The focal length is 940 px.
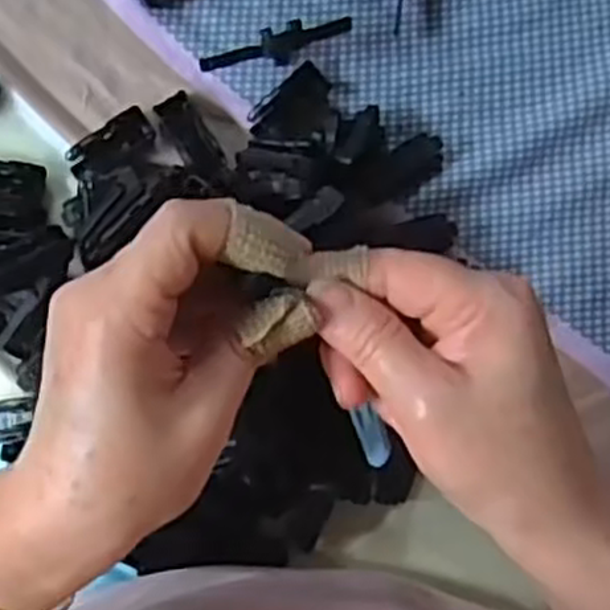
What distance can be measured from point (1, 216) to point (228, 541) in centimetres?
19.9

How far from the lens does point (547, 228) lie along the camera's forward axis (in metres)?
0.522

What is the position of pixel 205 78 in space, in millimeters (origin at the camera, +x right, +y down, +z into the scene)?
(-54, -123, 498)

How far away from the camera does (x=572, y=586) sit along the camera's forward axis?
0.963ft

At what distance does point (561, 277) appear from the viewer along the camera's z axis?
522 millimetres

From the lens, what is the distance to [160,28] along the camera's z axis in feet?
1.622

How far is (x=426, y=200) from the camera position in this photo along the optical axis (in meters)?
0.509

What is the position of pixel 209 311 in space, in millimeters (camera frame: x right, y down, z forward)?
(-31, 2, 300)

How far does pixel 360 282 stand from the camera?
0.990 feet

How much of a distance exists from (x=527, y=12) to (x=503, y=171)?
9.2cm

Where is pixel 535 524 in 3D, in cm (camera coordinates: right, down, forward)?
(6.6, 6.3, 28.6)

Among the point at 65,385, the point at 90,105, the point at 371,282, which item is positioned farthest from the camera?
the point at 90,105

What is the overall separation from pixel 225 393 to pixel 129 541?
5.1 centimetres

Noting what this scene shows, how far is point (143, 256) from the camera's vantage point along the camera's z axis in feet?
0.863

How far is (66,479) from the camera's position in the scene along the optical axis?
27.1cm

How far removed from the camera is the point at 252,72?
502 millimetres

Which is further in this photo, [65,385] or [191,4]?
[191,4]

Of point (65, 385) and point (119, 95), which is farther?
point (119, 95)

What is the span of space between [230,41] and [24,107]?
0.385 ft

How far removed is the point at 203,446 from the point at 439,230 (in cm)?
25.7

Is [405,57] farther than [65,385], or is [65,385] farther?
[405,57]

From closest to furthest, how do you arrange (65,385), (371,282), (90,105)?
1. (65,385)
2. (371,282)
3. (90,105)

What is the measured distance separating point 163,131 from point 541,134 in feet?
0.682
